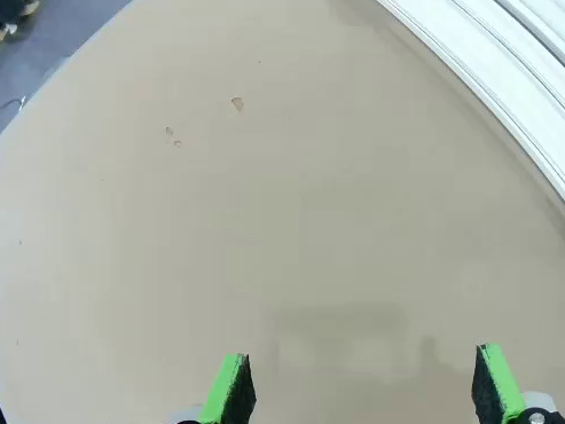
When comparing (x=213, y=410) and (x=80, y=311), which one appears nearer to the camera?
(x=213, y=410)

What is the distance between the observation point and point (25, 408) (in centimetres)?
31.0

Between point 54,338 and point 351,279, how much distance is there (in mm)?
256

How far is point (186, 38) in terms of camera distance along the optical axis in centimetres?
32.4

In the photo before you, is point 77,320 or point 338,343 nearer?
point 338,343

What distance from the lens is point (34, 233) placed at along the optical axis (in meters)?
0.337

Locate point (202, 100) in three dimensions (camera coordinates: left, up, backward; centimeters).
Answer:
(6.1, 8.5, -30.5)

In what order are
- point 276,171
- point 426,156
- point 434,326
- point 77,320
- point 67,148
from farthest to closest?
point 67,148 → point 77,320 → point 276,171 → point 426,156 → point 434,326

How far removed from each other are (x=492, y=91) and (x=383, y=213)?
0.108 metres

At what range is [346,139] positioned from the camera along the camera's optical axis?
266 millimetres

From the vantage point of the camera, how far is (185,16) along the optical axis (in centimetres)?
33.1

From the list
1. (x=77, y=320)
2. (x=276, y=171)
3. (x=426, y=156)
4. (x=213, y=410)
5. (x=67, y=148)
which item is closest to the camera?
(x=213, y=410)

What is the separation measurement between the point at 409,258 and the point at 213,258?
0.421 ft

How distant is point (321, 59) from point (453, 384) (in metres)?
0.233

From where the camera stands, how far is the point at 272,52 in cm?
29.6

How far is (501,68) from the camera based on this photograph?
9.27 inches

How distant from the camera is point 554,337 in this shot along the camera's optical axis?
20.4cm

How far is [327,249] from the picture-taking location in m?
0.256

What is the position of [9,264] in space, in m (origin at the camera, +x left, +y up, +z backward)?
(0.267, -0.047, -0.343)

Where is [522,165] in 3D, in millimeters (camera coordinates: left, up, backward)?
(-149, 31, -229)

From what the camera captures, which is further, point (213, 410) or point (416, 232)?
point (416, 232)

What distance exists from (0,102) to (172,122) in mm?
2028

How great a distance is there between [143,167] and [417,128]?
0.664 feet
